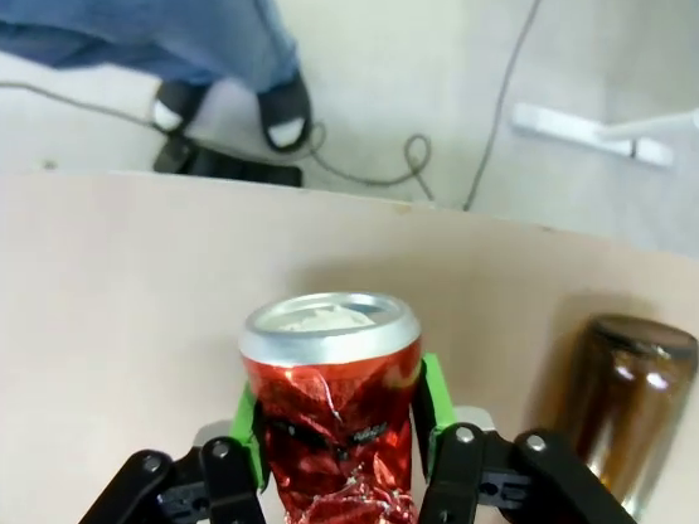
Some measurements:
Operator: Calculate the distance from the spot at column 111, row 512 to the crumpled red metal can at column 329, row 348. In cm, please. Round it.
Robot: 7
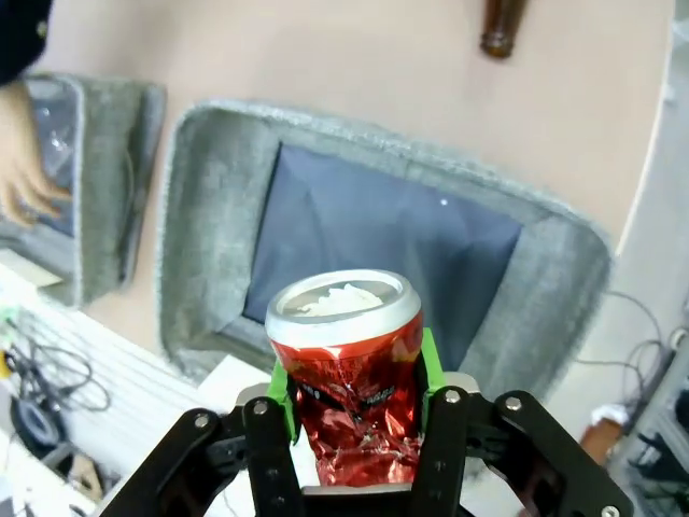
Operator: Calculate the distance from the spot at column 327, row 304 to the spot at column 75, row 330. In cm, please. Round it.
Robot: 64
